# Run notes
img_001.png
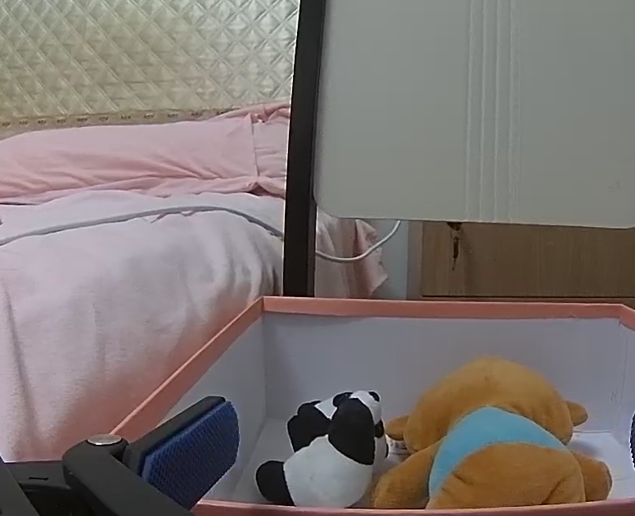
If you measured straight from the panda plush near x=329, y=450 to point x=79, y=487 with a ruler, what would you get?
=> 0.287 m
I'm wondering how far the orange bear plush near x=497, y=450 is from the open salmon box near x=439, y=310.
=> 0.184 m
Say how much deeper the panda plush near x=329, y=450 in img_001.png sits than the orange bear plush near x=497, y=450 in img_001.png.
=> 0.051 m
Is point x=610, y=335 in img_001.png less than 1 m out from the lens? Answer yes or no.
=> Yes
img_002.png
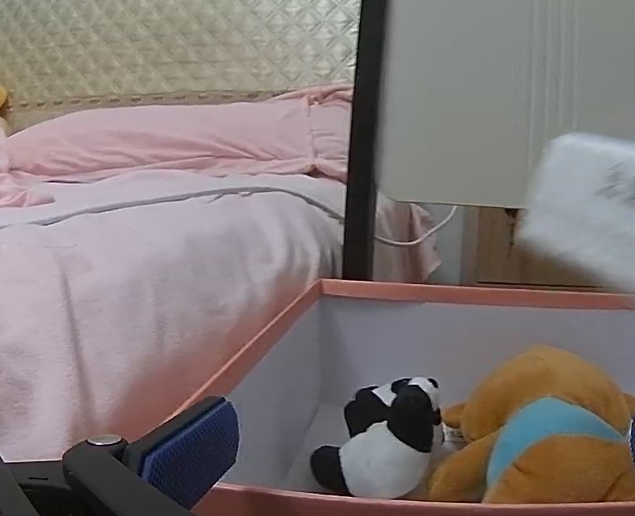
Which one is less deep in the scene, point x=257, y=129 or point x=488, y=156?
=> Point x=488, y=156
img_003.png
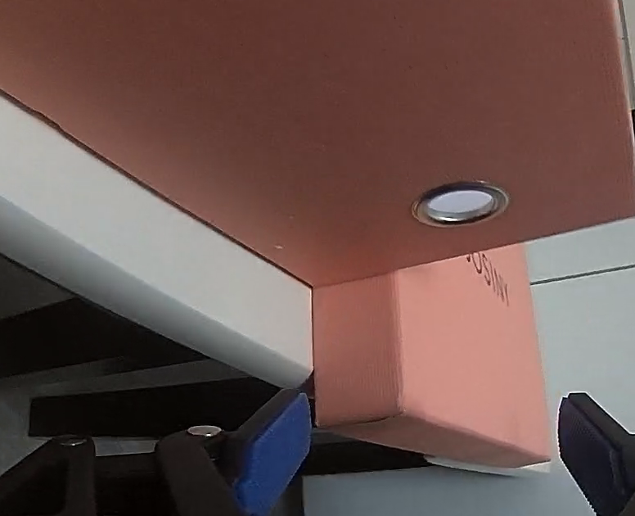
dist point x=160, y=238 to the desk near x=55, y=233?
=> 0.034 m
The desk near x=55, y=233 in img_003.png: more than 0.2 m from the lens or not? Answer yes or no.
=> No
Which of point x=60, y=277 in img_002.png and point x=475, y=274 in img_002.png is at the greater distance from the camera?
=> Point x=475, y=274 in img_002.png
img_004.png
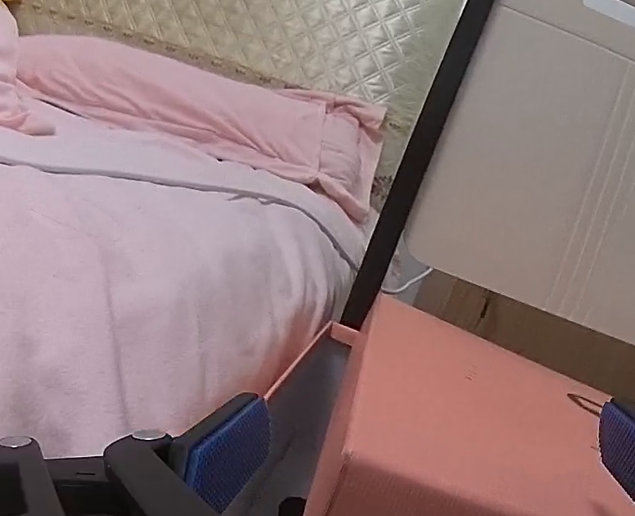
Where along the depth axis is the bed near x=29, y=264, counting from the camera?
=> 0.199 m
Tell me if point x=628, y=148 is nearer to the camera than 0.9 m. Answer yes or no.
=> Yes
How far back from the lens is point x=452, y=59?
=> 0.497 m
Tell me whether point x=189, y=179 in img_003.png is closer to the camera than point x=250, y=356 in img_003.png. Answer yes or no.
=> Yes
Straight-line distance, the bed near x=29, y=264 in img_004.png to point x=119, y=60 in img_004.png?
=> 0.837 m
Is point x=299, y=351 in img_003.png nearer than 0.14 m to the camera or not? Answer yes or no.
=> No
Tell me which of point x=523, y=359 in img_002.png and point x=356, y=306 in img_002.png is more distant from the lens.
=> Point x=356, y=306 in img_002.png
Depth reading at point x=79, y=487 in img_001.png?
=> 0.088 m
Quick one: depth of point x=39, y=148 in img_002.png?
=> 0.983 m
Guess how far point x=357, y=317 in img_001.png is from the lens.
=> 0.496 m
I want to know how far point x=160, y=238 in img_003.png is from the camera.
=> 0.160 m
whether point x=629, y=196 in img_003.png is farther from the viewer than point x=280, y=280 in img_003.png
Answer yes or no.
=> No
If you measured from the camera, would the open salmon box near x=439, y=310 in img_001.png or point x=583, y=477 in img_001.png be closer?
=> Point x=583, y=477 in img_001.png
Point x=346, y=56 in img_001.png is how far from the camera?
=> 0.534 m
